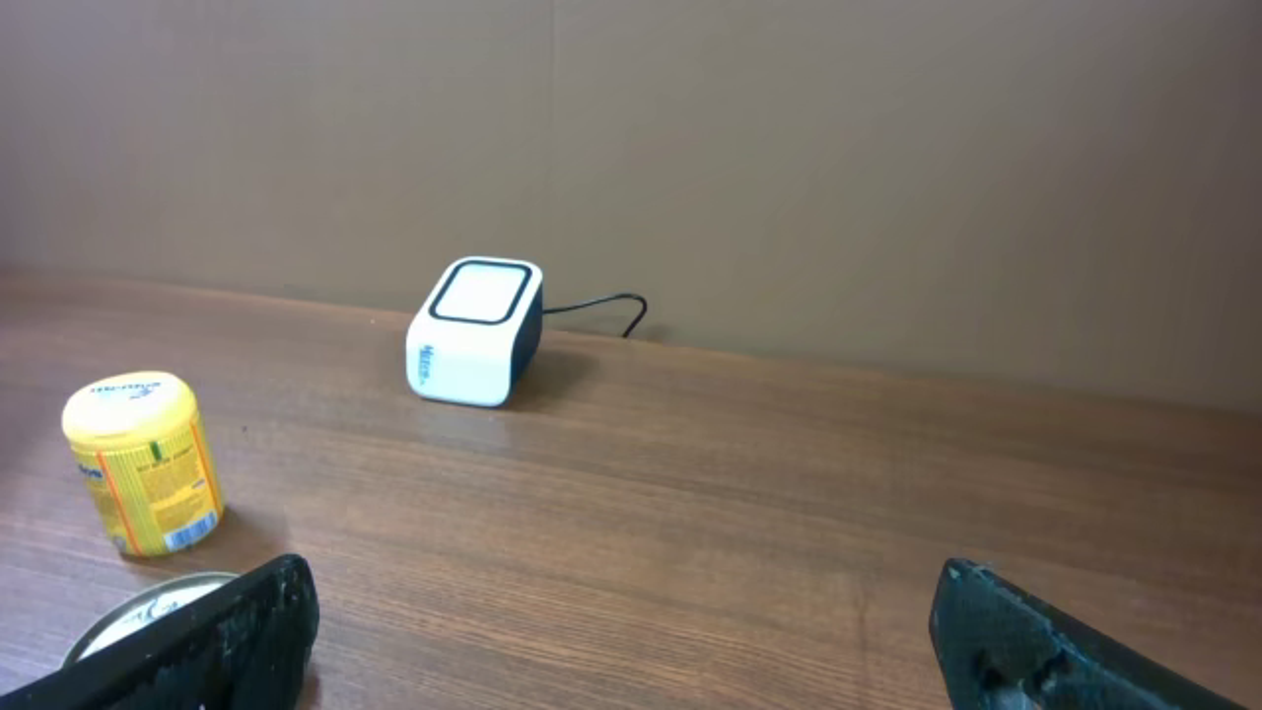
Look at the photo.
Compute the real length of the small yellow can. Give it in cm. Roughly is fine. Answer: 10 centimetres
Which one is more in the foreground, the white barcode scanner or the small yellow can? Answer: the small yellow can
